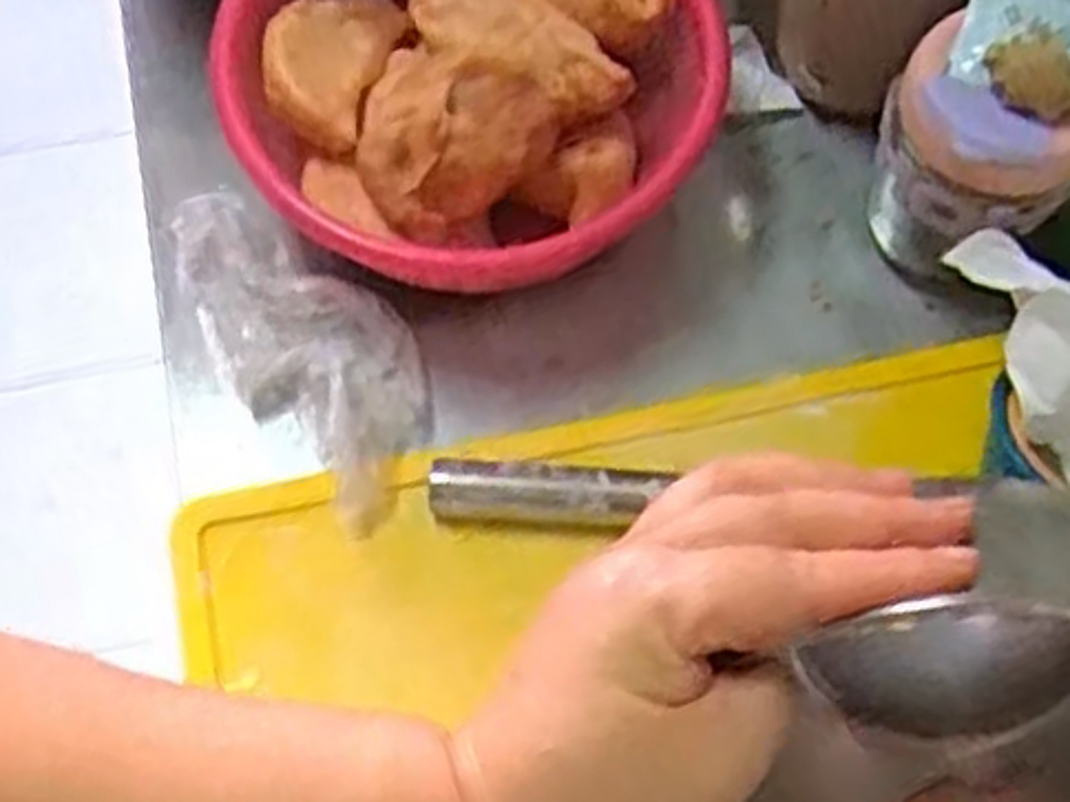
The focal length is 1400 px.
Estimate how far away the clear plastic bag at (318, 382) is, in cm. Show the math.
Endpoints: (180, 205), (405, 456)
True span ≈ 14.7 cm
Apparent span = √((405 - 180)² + (456 - 205)²) = 337 px
Depth = focal length × true span / apparent span = 1400 × 14.7 / 337 = 61.1 cm
